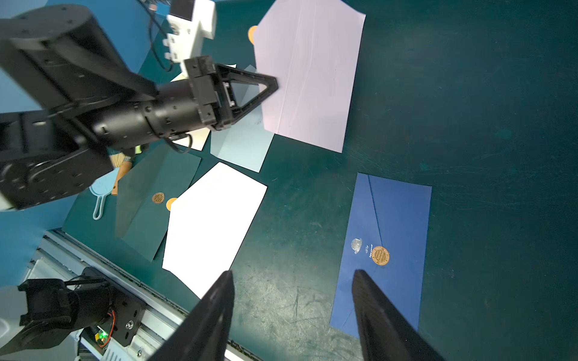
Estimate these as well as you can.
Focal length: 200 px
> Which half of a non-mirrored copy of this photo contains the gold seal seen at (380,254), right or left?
Right
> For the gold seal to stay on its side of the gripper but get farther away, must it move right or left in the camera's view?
Right
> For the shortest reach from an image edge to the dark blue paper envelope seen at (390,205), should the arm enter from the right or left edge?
Right
